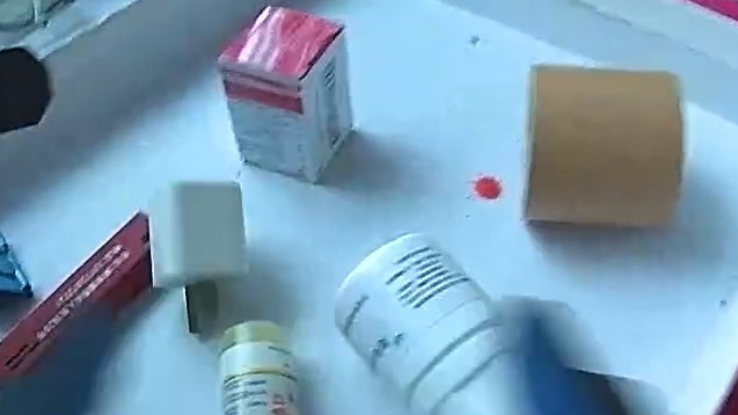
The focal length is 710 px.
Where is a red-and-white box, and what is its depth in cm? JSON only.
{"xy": [289, 89], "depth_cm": 22.6}
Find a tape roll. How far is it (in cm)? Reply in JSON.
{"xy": [601, 143], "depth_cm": 19.5}
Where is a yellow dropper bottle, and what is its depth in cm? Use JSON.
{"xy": [260, 402], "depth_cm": 17.4}
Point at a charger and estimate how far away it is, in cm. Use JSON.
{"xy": [196, 233], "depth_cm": 21.0}
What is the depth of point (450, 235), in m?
0.229
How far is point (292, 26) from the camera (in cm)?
24.1
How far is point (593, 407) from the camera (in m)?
0.084
